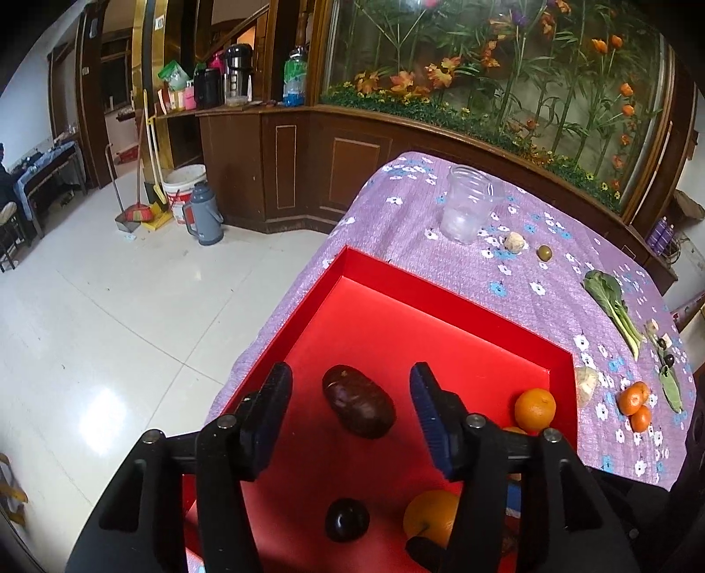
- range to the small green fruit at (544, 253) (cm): 33.8
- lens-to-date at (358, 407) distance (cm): 14.2
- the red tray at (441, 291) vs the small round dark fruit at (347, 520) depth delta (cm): 10.7
